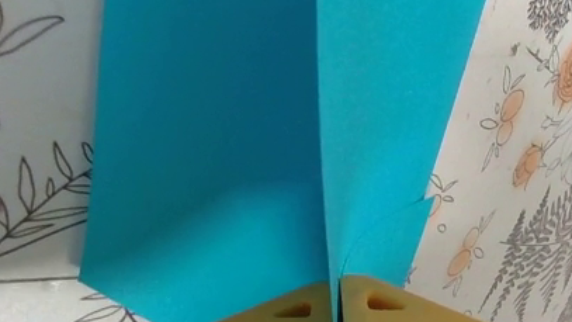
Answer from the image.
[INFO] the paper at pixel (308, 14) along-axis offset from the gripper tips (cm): 2.2
